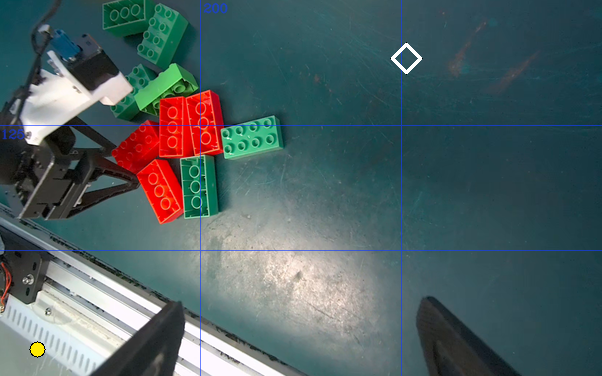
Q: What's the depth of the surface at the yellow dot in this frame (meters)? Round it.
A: 0.33 metres or so.
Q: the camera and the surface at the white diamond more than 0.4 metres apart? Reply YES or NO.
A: NO
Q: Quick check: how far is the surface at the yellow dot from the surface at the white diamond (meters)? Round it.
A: Just about 0.58 metres.
